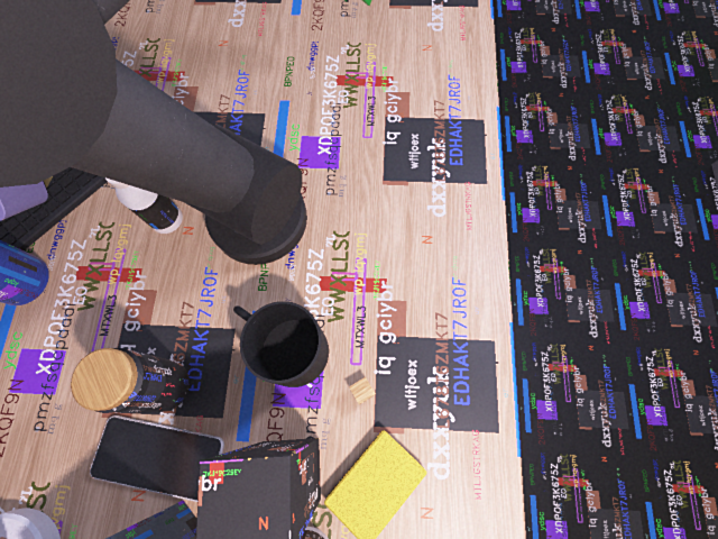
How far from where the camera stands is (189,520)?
19.46 inches

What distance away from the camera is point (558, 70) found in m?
1.61

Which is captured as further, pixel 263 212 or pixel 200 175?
pixel 263 212

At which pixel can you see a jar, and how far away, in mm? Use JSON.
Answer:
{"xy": [128, 382], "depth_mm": 421}

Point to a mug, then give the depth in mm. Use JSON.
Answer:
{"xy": [283, 344], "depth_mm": 572}

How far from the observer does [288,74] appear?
0.72m

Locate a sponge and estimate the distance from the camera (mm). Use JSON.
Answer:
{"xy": [375, 487], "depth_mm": 494}

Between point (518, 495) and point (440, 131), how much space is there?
20.44 inches

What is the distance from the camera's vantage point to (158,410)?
0.52 meters

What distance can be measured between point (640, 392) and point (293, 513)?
1.27 meters

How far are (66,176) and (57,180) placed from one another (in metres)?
0.01

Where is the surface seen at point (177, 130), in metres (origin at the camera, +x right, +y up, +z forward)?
(-0.143, 0.110, 0.337)

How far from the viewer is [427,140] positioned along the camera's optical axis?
670 mm

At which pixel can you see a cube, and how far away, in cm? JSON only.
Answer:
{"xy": [361, 390], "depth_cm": 53.2}

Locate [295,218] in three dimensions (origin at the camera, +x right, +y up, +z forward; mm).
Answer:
(-88, 71, 595)

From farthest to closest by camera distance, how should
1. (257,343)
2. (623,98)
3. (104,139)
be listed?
(623,98) > (257,343) > (104,139)

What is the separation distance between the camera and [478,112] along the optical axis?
2.244 ft

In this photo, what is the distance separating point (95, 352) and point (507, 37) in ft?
5.87

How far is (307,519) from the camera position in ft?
1.34

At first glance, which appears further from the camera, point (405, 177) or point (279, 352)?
point (405, 177)

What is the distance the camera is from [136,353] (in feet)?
1.50
